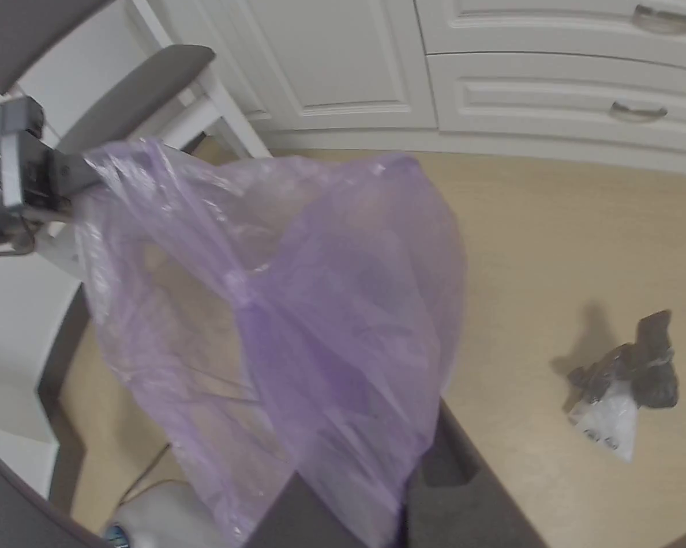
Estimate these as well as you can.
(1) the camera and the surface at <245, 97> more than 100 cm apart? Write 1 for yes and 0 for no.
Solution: 0
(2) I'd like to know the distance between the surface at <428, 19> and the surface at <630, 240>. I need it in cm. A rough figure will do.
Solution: 54
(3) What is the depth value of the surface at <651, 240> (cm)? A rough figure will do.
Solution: 38
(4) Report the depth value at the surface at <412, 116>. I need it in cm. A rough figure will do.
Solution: 57
